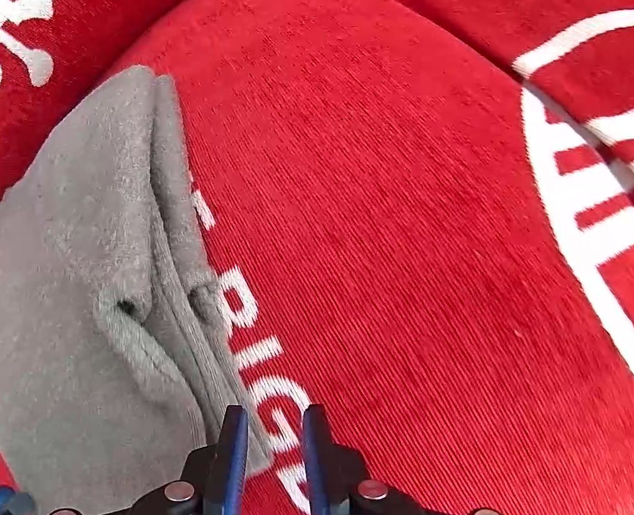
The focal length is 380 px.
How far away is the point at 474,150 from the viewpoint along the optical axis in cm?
14.6

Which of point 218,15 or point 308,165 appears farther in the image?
point 218,15

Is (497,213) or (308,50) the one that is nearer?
(497,213)

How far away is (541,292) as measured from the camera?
124mm

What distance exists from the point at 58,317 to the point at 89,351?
3.0 cm

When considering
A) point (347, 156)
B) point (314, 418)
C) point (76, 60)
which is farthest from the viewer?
point (76, 60)

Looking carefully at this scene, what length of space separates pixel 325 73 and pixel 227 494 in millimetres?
181

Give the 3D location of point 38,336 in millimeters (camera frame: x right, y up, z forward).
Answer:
(-139, -35, 153)

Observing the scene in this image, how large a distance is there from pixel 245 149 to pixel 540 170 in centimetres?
13.3

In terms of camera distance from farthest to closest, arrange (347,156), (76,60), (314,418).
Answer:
(76,60)
(347,156)
(314,418)

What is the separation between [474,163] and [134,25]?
25.8 centimetres

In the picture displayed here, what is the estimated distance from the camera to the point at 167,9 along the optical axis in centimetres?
24.1

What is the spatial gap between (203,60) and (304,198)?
0.13 m

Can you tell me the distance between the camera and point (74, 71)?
226 mm

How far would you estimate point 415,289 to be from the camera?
13.9 cm

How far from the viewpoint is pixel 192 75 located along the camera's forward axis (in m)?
0.21

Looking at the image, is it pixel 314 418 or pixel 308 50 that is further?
pixel 308 50

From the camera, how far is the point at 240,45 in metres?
0.20

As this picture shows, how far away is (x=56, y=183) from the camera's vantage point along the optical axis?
169 mm

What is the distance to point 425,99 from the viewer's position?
0.16 metres

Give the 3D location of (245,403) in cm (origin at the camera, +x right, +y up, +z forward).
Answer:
(-2.8, -5.8, 14.2)

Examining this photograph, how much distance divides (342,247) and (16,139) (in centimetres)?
27.6

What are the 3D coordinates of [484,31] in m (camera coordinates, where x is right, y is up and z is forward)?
(0.093, 0.126, 0.169)
